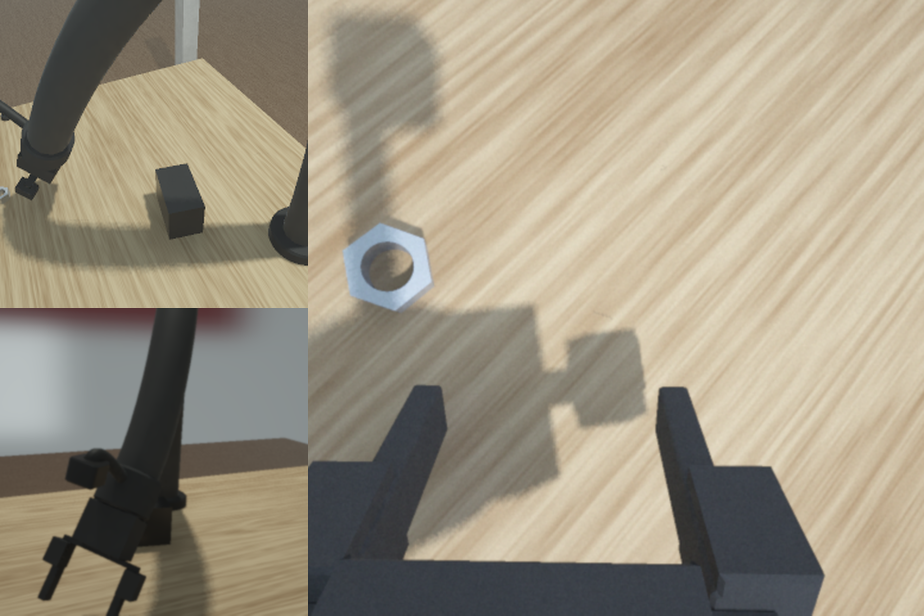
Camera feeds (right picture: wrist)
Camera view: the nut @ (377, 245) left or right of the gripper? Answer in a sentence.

Relative to my fingers, the nut @ (377, 245) is on my left.

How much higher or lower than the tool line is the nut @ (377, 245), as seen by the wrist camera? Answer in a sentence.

In the wrist view, the vertical jog that puts the tool tip in line with the nut @ (377, 245) is 48 mm up.

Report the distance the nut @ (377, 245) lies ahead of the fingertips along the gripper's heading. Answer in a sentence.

The gripper's remaining advance to be level with the nut @ (377, 245) is 23 mm.

